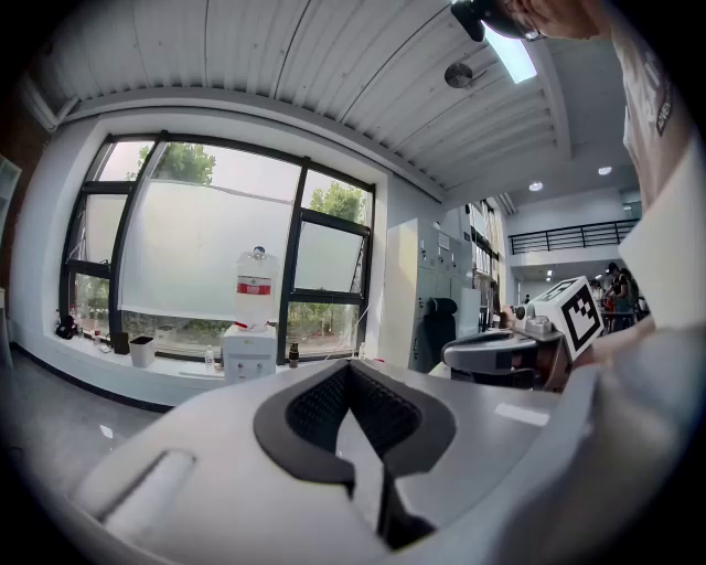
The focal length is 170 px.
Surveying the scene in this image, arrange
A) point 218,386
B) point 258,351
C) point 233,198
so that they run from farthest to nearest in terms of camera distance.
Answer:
1. point 233,198
2. point 218,386
3. point 258,351

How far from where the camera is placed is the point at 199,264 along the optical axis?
3.875ft

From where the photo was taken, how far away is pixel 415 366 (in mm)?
1343

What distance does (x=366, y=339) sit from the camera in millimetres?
1853

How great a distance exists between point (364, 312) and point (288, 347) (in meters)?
0.893

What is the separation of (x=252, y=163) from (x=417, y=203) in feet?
6.973

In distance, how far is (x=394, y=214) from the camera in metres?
1.868

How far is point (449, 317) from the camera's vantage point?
1.487 m

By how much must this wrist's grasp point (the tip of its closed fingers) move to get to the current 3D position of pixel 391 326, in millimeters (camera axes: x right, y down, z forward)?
(382, 384, 1455)

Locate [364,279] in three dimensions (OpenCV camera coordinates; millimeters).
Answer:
(160, -19, 1952)

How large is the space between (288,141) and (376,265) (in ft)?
5.420

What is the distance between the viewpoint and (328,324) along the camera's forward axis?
6.022 ft

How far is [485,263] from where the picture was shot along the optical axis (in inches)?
180.79

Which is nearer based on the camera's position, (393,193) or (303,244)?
(303,244)

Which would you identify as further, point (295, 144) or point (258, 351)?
point (295, 144)

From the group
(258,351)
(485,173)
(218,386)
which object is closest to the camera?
(258,351)

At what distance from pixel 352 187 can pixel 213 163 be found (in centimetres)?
164.0

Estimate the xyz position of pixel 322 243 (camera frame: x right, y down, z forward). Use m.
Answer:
(-0.314, -0.422, 1.803)

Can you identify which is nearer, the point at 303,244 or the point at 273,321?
the point at 273,321

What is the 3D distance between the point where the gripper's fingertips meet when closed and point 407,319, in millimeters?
1410

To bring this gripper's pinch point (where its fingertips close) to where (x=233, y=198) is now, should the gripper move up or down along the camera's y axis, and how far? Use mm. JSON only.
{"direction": "up", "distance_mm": 862}

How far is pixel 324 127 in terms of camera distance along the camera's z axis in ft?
4.322

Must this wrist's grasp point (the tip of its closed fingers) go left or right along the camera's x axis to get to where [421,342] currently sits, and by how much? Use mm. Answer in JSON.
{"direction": "right", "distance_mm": 610}

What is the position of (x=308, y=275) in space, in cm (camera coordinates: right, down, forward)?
(-44.8, -6.3, 171.3)

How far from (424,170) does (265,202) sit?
2163mm

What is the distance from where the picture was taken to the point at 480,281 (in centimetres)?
296.3

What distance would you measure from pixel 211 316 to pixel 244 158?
1.624m
